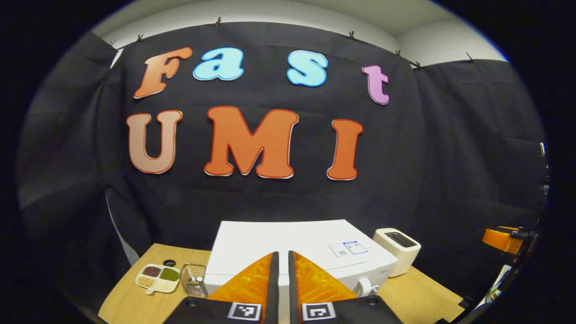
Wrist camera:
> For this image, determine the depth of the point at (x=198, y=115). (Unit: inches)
Approximately 26.0 in
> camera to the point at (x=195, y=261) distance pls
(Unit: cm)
Approximately 54.6 cm
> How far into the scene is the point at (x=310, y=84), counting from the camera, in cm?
Approximately 75.0 cm
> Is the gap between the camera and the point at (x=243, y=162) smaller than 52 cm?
No
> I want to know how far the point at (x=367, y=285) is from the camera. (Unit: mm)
Approximately 261 mm
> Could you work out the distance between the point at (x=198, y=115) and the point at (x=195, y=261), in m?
Approximately 0.696 m
